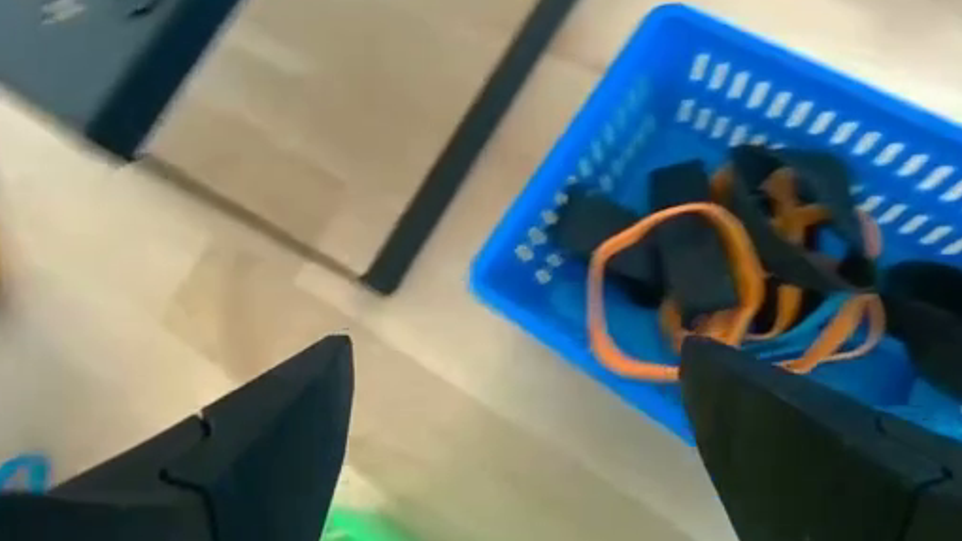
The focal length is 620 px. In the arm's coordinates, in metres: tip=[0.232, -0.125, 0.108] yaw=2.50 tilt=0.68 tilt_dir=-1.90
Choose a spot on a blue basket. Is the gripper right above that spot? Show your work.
Blue basket: pixel (923, 168)
Going straight down, the gripper lands at: (576, 401)
Error right in the picture ≈ 0.107 m
Error up in the picture ≈ 0.065 m
Picture right, in the arm's axes = (cos(yaw), sin(yaw)) = (cos(2.50), sin(2.50)) = (-0.801, 0.598)
Picture up, in the arm's axes = (-sin(yaw), cos(yaw)) = (-0.598, -0.801)
Move = error right × picture right + error up × picture up = 0.107 × (-0.801, 0.598) + 0.065 × (-0.598, -0.801) = (-0.125, 0.012) m
Goal = tip + move = (0.232, -0.125) + (-0.125, 0.012) = (0.107, -0.113) m
Length of the move = √((-0.125)² + 0.012²) = 0.126 m
Lined up (within 0.02 m)? 0.126 ≥ 0.02, so no
